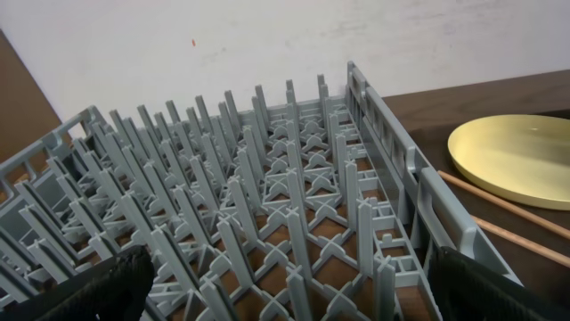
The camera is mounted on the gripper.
1. Right or left: which way to slide the gripper toward the yellow plate seen at 509,148? Answer in JSON.
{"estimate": "right"}
2. How far off is the yellow plate seen at 509,148 from whoever took this picture? In inches, please. Answer in JSON.
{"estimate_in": 14.6}
